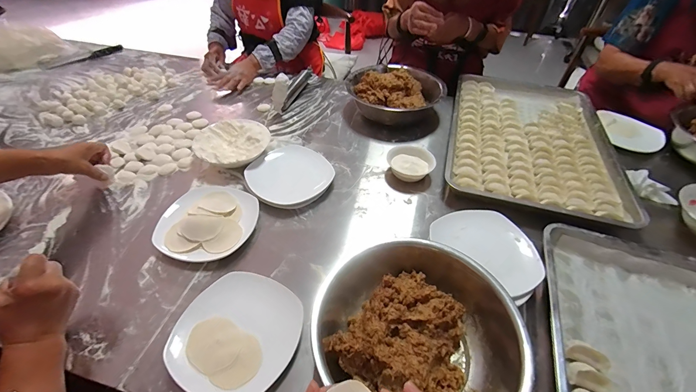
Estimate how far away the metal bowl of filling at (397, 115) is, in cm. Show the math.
Edge pixels: (347, 90), (446, 90)
True size ≈ 28.8 cm
Size in pixels = 446 - 347 = 99 px
Focal length ≈ 310 px
Depth = focal length * true size / size in pixels = 310 * 28.8 / 99 = 90.2 cm
